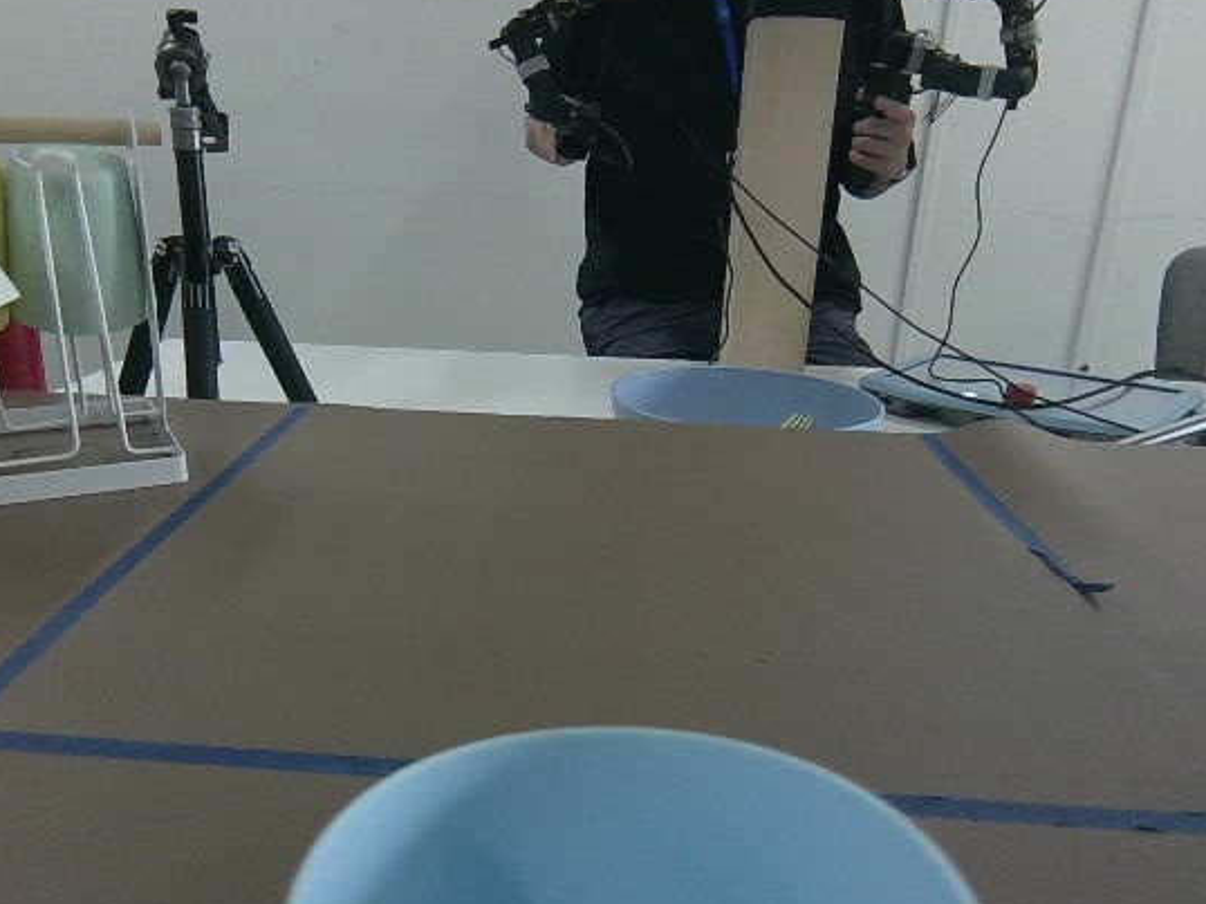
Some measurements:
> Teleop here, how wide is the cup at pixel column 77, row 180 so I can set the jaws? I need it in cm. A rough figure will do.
around 6 centimetres
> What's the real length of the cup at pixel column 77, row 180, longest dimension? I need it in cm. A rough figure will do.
around 9 centimetres
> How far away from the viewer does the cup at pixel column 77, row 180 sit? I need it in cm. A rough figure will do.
around 50 centimetres
